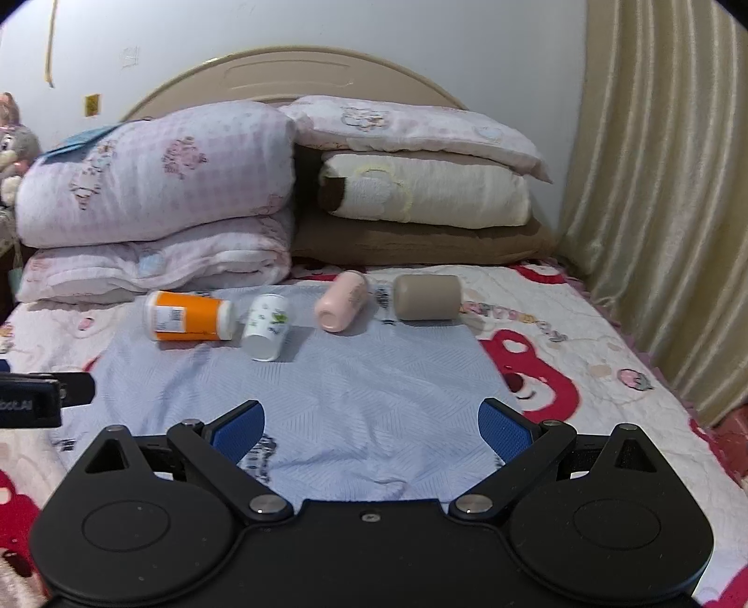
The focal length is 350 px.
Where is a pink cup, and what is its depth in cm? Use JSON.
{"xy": [336, 309], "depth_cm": 52.1}
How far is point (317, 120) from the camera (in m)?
0.624
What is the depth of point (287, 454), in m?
0.357
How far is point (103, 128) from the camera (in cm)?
51.5
